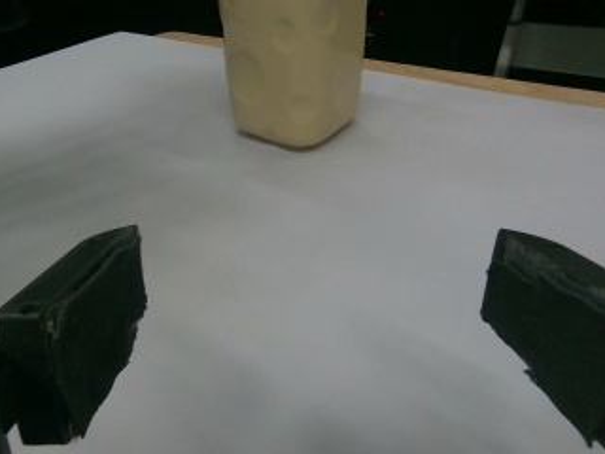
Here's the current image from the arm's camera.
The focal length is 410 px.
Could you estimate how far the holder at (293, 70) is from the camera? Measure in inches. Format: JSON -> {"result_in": 10.4}
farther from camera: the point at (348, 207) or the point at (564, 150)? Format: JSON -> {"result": "point at (564, 150)"}
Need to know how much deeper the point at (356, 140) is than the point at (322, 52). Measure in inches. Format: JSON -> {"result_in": 2.3}
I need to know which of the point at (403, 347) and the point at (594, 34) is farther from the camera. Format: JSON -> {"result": "point at (594, 34)"}
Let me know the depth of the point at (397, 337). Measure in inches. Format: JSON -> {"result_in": 7.1}
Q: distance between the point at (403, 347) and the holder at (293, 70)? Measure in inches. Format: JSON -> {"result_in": 7.1}
